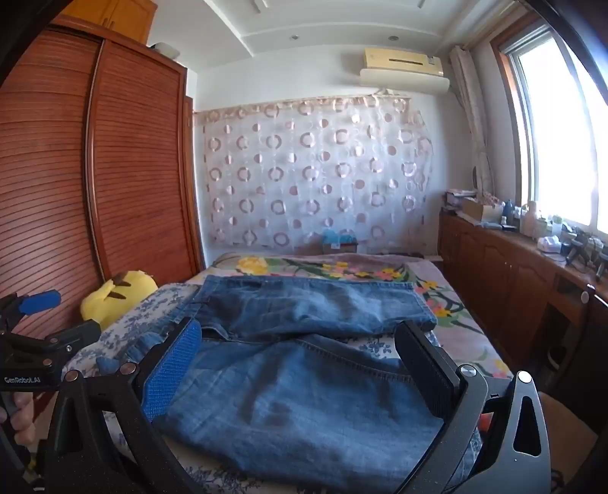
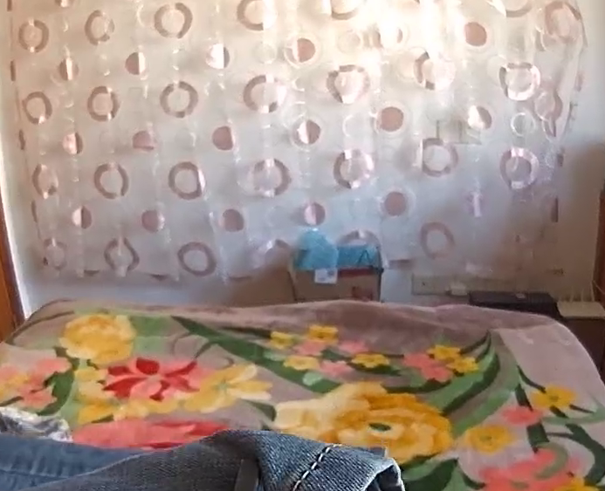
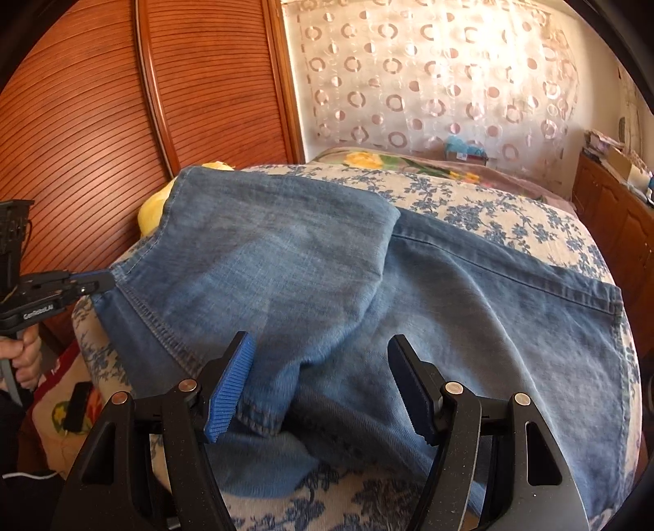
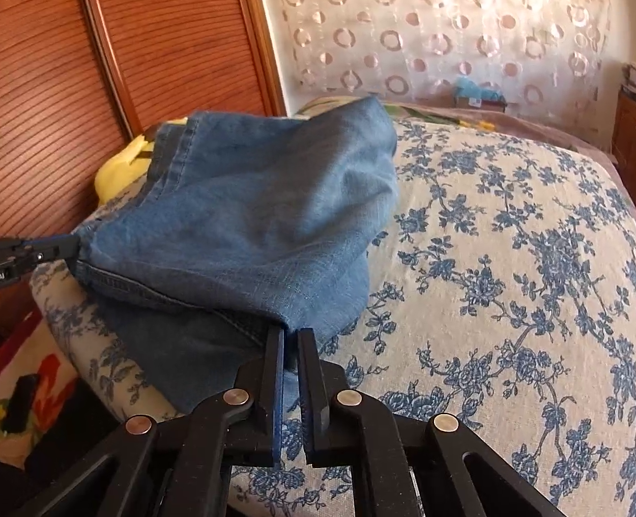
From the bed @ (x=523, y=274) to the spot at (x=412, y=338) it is 0.1 metres.
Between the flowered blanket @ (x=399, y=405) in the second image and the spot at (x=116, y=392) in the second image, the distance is 0.6 metres.
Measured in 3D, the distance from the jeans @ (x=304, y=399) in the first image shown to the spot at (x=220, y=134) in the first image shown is 2.4 metres.
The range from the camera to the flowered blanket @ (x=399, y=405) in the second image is 0.9 metres.
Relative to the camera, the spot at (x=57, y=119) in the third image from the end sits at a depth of 2.0 metres.
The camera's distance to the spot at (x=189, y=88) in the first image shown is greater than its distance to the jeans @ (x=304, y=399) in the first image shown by 1.6 metres.
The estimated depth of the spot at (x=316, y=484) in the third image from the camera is 0.1 metres.
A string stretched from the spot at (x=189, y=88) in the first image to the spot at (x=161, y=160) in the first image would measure 1.6 metres.
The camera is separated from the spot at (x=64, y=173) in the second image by 2.1 metres.
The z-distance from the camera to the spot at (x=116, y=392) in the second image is 1.0 metres.
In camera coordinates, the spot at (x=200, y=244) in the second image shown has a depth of 2.1 metres.
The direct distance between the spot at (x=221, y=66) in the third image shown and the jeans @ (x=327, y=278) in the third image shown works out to 1.1 metres.
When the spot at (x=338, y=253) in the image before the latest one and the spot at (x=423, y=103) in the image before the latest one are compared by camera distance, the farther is the spot at (x=423, y=103) in the image before the latest one.
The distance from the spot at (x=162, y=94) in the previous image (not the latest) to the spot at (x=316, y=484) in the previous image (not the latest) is 1.0 metres.
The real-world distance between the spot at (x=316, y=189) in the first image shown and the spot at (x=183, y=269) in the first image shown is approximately 1.4 metres.
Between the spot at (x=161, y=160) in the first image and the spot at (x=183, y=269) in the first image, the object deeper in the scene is the spot at (x=183, y=269) in the first image.
